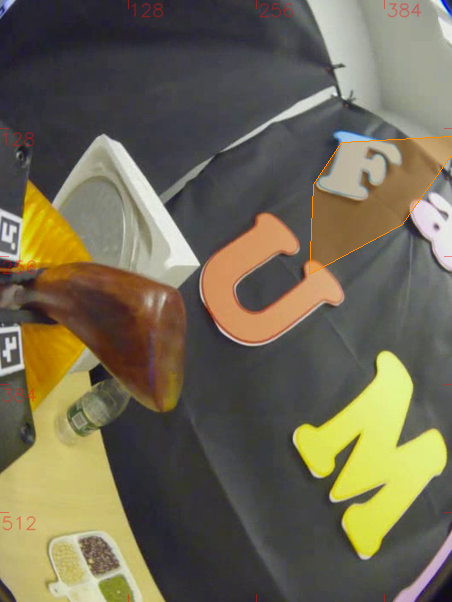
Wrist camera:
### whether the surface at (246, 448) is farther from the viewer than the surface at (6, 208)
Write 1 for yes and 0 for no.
1

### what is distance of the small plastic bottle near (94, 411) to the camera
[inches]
13

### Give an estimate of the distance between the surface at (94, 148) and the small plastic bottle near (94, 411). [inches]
14

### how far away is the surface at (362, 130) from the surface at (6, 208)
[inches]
42

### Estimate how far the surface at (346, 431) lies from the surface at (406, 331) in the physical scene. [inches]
10

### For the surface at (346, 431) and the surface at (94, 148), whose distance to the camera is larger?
surface at (346, 431)

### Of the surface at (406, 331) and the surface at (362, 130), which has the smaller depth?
surface at (406, 331)

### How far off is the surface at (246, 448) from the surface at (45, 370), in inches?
18

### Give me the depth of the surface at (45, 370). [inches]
3

